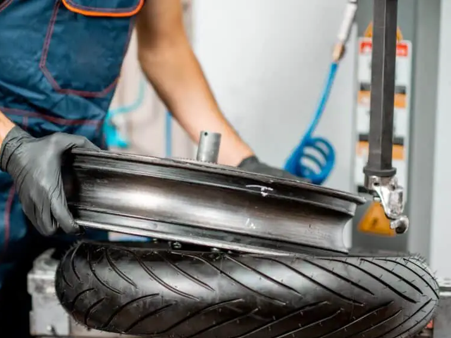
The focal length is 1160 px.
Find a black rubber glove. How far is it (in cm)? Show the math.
Pixel: (40, 176)
Edge pixels: (19, 127), (55, 231)
Size in pixels = √((55 - 19)² + (231 - 127)²) = 110 px
Physical size ≈ 17.2 cm
Depth = focal length · physical size / size in pixels = 1160 · 17.2 / 110 = 181.4 cm
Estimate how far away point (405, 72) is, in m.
2.504
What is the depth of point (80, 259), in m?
1.878
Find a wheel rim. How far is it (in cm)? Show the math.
Pixel: (205, 205)
Edge pixels: (66, 183), (352, 217)
Size in pixels = √((352 - 66)² + (217 - 183)²) = 288 px
Physical size ≈ 44.3 cm
Depth = focal length · physical size / size in pixels = 1160 · 44.3 / 288 = 178.4 cm
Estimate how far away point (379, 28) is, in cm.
182.5
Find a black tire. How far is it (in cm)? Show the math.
Pixel: (246, 295)
Edge pixels: (56, 288), (435, 304)
Size in pixels = √((435 - 56)² + (304 - 288)²) = 379 px
Physical size ≈ 57.6 cm
Depth = focal length · physical size / size in pixels = 1160 · 57.6 / 379 = 176.3 cm
